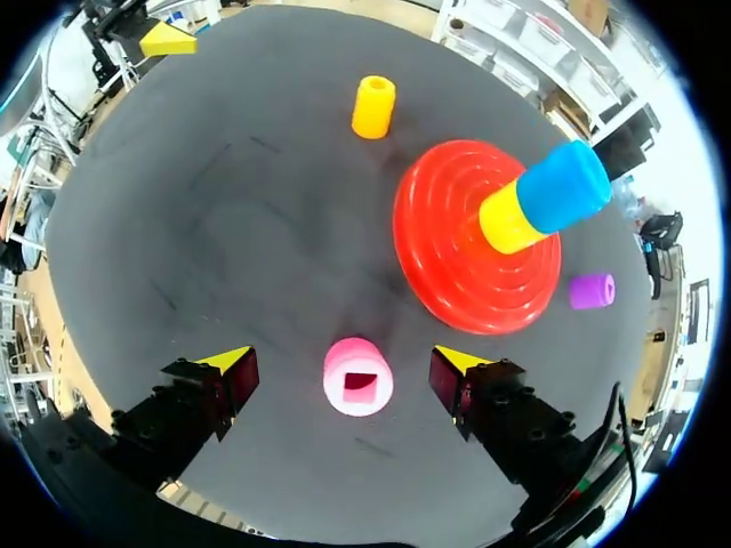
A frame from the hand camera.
> Is it the point at (x=166, y=328) or the yellow cylinder at (x=508, y=220) that's farther from the camera?
point at (x=166, y=328)
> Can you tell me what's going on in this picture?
A gripper with yellow-tipped jaws is positioned around a pink cylinder on a table, with a red ringed disc and other colourful cylindrical pieces nearby.
> I'd like the distance from the camera to the point at (x=358, y=377). (Unit: cm) Digits only.
11.3
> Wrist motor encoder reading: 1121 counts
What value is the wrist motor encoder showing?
The wrist motor encoder reads 1121 counts.
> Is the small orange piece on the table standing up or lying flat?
standing upright
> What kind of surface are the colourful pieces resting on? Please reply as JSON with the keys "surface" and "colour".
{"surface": "table", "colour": "dark grey"}
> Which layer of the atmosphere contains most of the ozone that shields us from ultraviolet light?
the stratosphere
